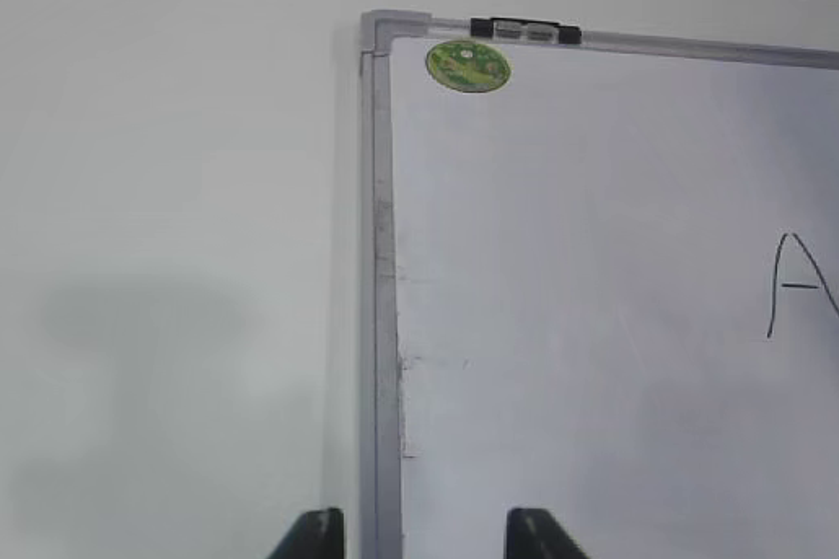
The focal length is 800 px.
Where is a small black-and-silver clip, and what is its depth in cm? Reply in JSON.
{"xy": [525, 30], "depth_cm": 50.4}
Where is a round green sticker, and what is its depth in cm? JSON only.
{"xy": [468, 62], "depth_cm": 47.9}
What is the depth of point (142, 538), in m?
0.292
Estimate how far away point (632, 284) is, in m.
0.391
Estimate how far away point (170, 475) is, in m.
0.308
